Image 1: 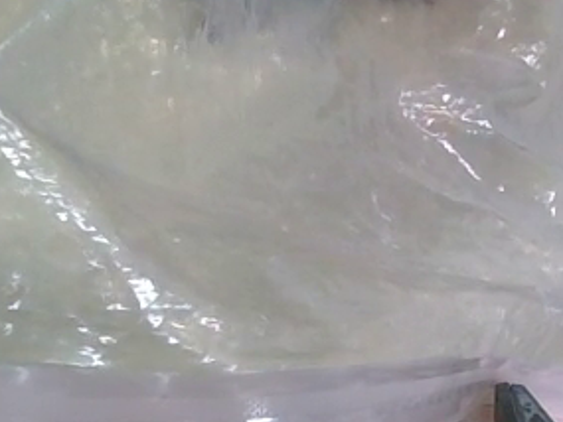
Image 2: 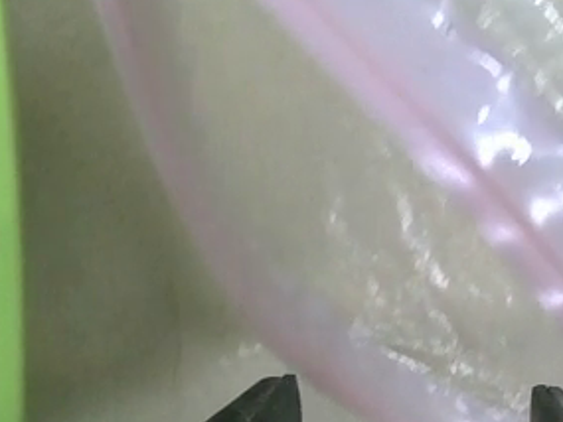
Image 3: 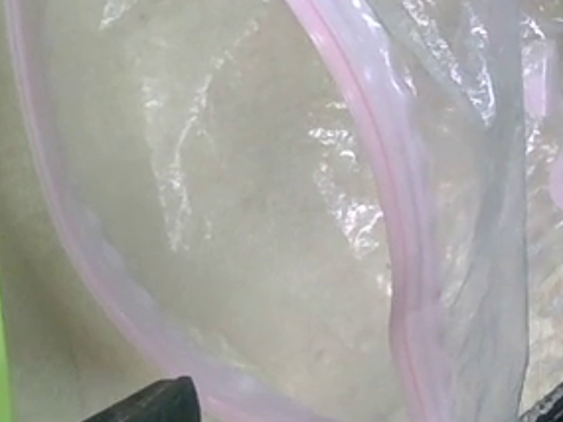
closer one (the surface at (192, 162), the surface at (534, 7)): surface at (192, 162)
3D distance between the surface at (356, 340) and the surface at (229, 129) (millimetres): 82
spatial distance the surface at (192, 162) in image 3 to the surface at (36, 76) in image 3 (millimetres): 49
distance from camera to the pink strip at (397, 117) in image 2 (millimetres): 209
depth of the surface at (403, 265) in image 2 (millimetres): 214
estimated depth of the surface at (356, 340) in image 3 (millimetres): 292
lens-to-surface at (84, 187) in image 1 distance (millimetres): 228
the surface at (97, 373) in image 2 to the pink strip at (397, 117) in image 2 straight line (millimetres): 93
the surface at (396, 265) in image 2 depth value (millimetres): 214
